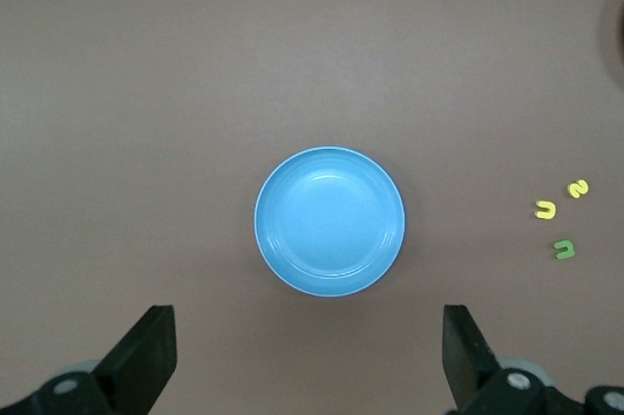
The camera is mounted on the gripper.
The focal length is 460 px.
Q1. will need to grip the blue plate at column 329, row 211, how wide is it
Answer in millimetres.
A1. Approximately 196 millimetres.

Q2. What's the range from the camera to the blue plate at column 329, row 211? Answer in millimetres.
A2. Approximately 612 millimetres.

